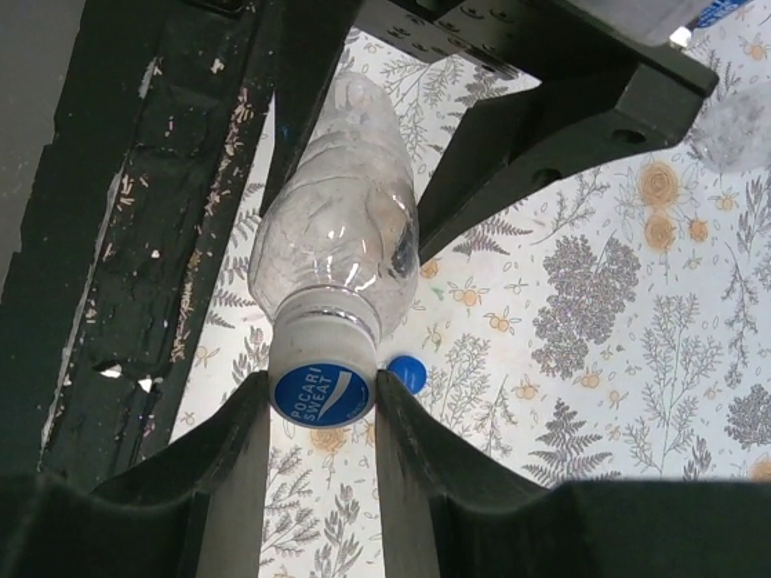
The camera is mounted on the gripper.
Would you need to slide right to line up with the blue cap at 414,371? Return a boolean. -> True
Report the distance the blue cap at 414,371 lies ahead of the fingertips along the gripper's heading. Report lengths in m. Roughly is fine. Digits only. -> 0.15
